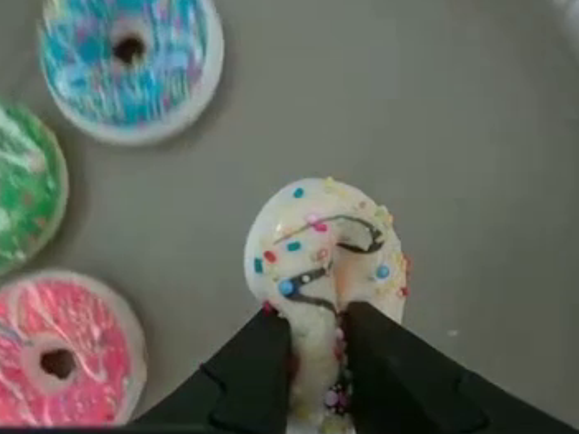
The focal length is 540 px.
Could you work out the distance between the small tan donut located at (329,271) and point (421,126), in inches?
They're about 2.3in apart.
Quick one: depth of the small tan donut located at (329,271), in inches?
Somewhere near 4.1in.
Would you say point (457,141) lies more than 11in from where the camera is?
No.
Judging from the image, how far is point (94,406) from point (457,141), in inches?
I'd say 4.6in.
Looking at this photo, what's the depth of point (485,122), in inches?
Maybe 5.6in.
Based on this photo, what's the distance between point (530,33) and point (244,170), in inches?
Somewhere around 3.3in.
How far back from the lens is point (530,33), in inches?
Looks like 5.8in.
